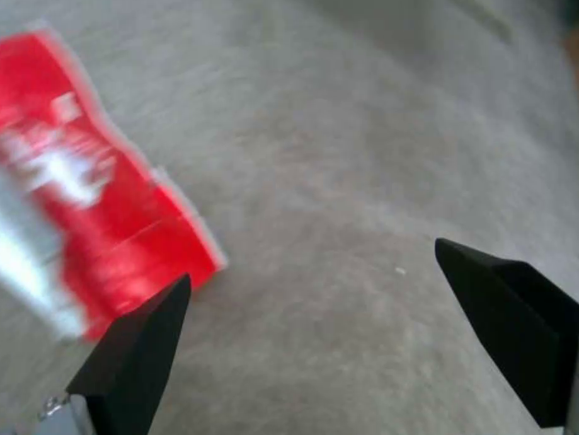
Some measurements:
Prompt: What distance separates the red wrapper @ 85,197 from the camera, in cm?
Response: The red wrapper @ 85,197 sits about 15.6 centimetres away.

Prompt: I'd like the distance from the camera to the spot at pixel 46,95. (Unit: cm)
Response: I'd say 16.7 centimetres.

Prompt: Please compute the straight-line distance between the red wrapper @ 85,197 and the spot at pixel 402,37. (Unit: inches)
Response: My estimate is 14.4 inches.

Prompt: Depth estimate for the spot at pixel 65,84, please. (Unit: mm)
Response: The spot at pixel 65,84 sits about 176 millimetres away.

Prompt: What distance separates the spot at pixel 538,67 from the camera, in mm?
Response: Maybe 555 millimetres.

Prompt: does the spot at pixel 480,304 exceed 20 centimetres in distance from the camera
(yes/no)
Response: No

